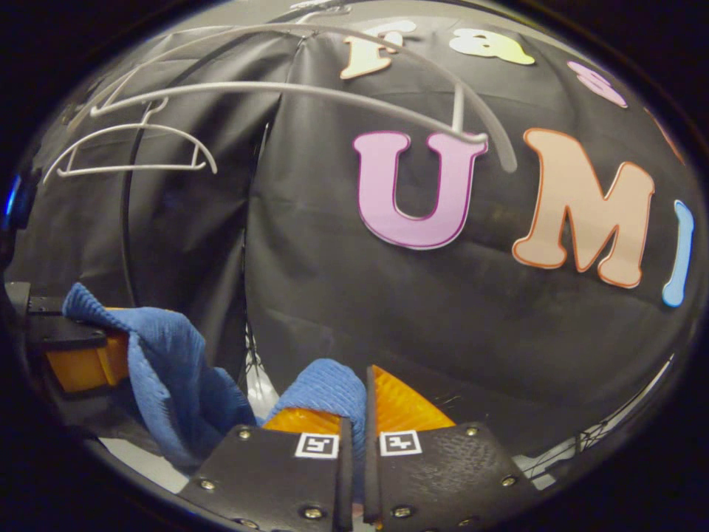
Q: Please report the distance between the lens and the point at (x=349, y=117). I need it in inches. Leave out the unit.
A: 20.4
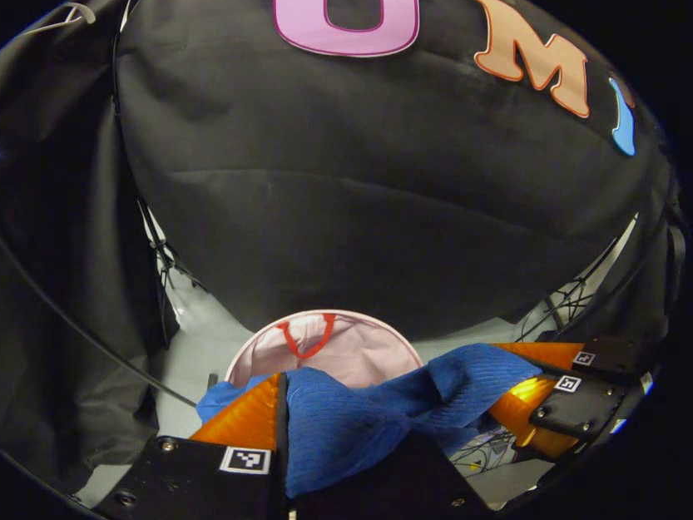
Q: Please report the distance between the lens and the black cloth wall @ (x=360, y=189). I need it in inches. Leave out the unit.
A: 19.9
